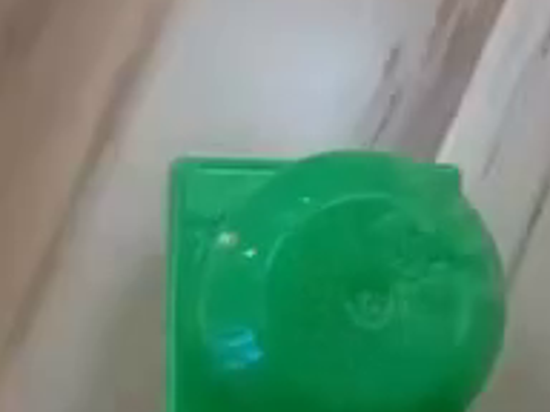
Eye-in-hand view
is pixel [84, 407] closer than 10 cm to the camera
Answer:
No.
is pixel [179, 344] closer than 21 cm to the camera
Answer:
Yes.
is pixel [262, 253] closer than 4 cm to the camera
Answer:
No.
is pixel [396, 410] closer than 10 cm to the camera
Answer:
Yes.
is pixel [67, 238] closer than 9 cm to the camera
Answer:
No.
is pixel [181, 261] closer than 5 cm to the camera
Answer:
No.
